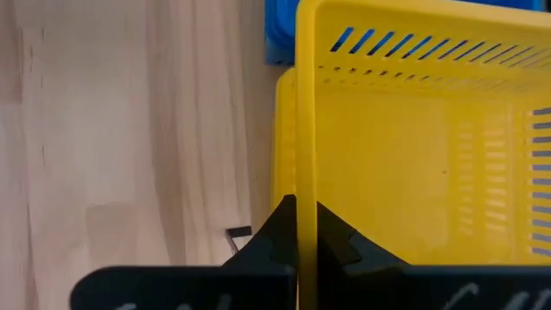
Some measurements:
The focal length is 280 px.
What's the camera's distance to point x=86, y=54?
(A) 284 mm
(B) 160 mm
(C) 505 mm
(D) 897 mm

A

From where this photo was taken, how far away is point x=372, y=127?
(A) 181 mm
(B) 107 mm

A

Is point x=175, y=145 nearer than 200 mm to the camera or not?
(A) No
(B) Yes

A

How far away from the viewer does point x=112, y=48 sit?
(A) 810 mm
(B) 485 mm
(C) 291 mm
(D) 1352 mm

C

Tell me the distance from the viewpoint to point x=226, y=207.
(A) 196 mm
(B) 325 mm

B

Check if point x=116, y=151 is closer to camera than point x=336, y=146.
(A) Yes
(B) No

B

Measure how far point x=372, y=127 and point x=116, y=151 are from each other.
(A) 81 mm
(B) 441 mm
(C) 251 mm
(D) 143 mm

C

